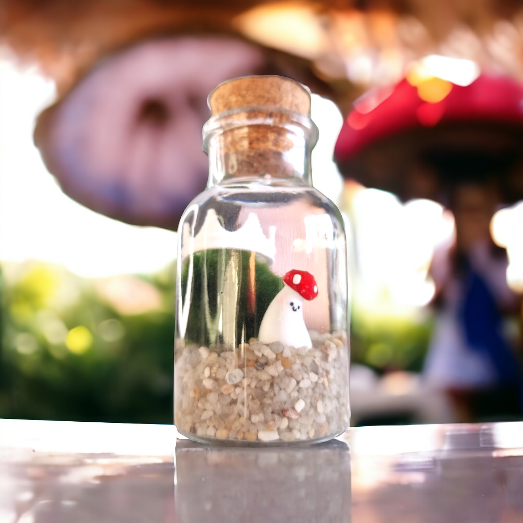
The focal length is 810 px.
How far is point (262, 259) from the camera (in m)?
0.202
